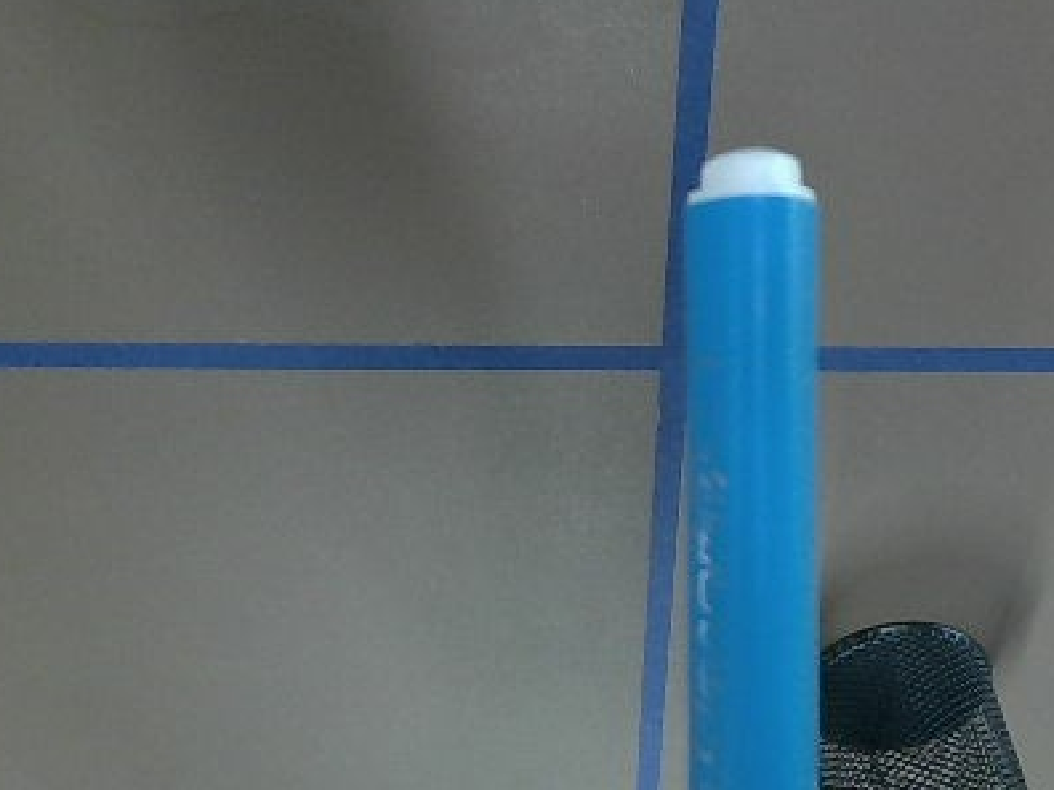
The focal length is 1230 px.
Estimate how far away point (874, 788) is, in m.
0.46
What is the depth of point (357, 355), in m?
0.41
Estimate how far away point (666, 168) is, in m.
0.37
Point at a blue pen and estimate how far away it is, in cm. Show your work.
Position in the image: (754, 208)
Edge pixels: (690, 598), (815, 598)
Size in pixels = 815 − 690 = 125 px
Actual size ≈ 1.2 cm
Depth = focal length × actual size ÷ size in pixels = 1230 × 1.2 ÷ 125 = 11.8 cm
